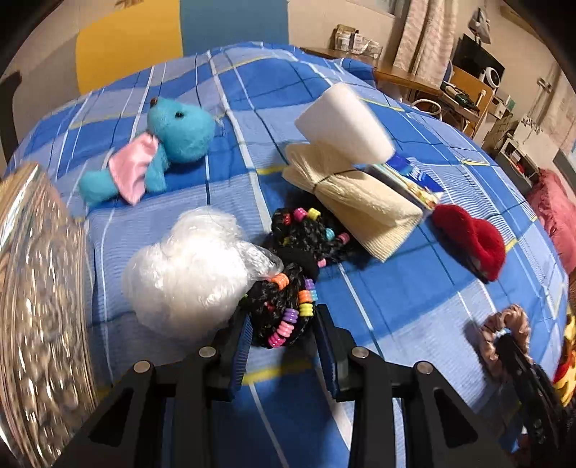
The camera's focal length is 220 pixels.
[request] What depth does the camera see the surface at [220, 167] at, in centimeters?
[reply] roughly 19.2 cm
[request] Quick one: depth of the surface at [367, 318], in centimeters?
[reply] roughly 12.9 cm
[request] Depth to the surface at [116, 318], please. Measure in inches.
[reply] roughly 4.3 in
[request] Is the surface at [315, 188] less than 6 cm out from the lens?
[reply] no
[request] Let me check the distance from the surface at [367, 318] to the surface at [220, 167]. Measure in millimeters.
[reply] roughly 176 mm
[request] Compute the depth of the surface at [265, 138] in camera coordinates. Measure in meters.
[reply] roughly 0.223 m
